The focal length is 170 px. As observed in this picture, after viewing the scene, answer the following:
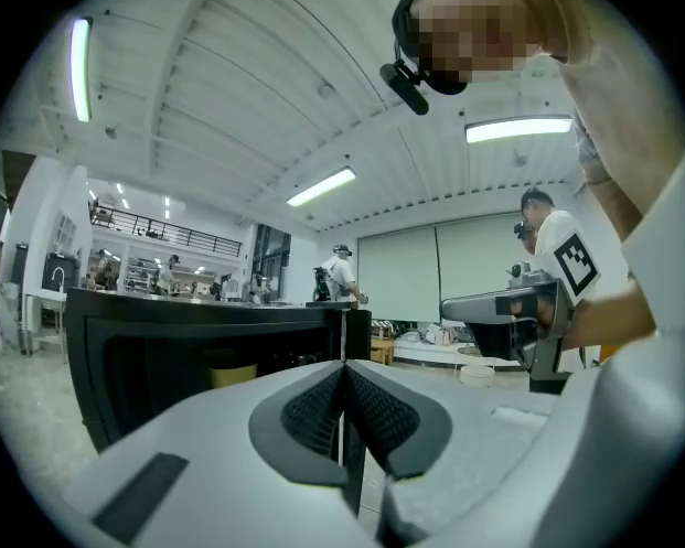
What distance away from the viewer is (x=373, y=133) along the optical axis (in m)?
1.46

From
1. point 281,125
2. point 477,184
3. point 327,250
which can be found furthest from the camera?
point 327,250

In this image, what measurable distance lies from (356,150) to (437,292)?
2.63 metres

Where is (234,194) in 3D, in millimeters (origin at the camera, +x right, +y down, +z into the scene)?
(-2050, -1505, 2655)

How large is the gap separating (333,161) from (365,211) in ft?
4.87

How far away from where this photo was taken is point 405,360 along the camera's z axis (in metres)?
2.42

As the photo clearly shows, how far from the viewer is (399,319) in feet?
10.21

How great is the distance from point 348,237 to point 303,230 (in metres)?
1.19

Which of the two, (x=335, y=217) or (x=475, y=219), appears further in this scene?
(x=335, y=217)

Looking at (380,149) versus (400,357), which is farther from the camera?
(400,357)

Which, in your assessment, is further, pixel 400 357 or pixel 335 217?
pixel 335 217

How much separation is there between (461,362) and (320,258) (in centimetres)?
369.8

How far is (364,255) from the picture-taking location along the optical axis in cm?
376.2

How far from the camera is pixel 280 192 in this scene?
267.9 centimetres

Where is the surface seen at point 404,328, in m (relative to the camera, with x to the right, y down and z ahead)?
(1.201, 1.057, 3.028)

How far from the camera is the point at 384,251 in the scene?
3.48 m

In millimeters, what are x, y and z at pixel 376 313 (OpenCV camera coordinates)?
(725, 847, 3424)

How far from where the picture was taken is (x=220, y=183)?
229.4 centimetres

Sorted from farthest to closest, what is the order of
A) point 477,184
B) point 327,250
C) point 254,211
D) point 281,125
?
point 327,250
point 254,211
point 477,184
point 281,125

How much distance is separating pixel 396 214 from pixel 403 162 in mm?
1309

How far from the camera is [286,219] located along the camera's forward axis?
372.5 centimetres

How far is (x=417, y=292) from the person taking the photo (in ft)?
9.78

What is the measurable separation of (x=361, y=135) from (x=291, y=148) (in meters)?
0.92
